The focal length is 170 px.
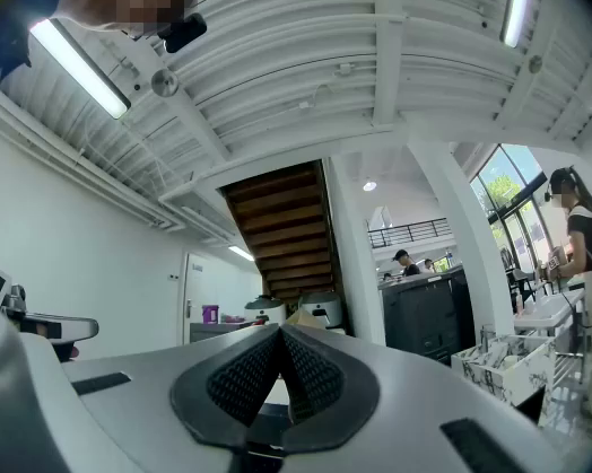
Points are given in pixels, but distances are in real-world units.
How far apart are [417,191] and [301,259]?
6.43 meters

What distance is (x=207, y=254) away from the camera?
330.9 centimetres

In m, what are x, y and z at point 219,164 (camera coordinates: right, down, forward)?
(-0.794, -0.771, 1.617)

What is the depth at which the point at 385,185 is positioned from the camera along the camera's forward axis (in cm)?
618.6

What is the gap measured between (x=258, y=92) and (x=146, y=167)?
5.137ft

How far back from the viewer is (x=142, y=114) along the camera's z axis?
40.10 inches

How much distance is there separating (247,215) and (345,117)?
1688mm

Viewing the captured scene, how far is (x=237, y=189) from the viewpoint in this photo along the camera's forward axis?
6.743 feet

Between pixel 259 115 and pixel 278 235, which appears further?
pixel 278 235

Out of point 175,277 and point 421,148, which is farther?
point 175,277

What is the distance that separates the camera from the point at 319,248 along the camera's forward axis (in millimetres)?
2564

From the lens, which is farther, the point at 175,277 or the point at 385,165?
the point at 385,165

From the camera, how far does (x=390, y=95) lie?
115.4 centimetres

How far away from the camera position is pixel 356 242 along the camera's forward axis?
1299mm

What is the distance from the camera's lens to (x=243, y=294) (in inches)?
172.33

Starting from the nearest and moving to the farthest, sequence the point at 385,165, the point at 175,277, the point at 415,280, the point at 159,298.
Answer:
the point at 415,280 < the point at 159,298 < the point at 175,277 < the point at 385,165

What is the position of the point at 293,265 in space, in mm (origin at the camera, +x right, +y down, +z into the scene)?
(-43, 482, 2764)

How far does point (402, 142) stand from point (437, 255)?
6531mm

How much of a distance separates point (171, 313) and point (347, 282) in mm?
2725

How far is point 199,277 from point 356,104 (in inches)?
141.23

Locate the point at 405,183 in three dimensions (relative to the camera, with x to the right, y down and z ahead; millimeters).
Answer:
(4442, -2145, 6224)

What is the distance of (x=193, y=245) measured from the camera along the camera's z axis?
297.9 cm

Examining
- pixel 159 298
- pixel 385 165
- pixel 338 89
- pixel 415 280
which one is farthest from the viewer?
pixel 385 165
